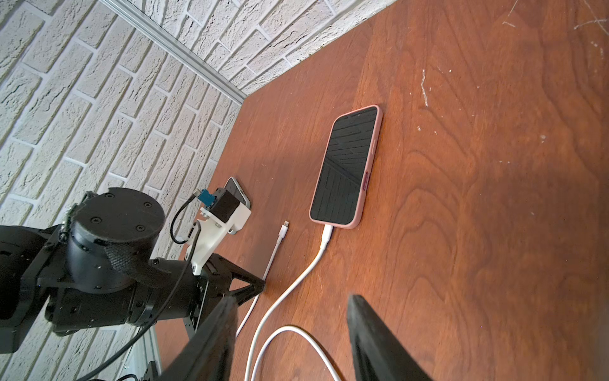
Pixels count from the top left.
the pink-cased phone camera distance	233 mm
the pink-cased phone side relative to gripper (left/right)	right
